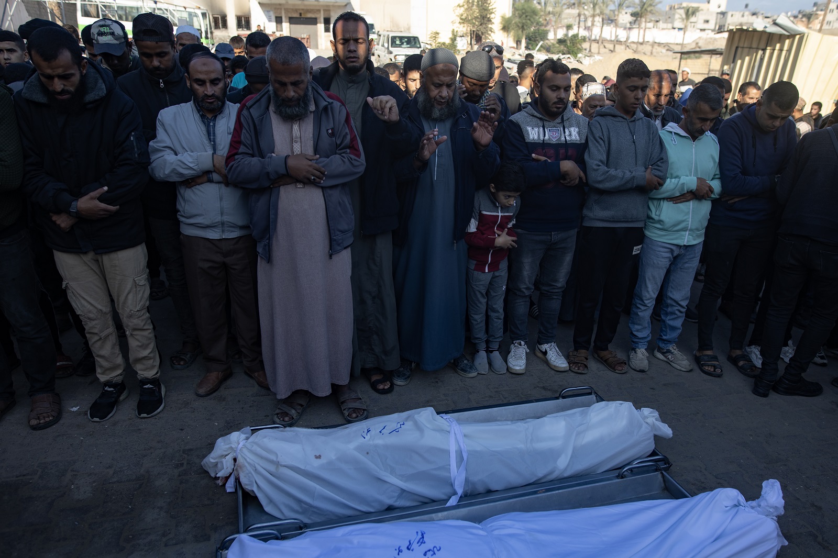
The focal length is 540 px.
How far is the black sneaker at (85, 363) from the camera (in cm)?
395.9
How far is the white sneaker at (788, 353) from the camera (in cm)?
470.3
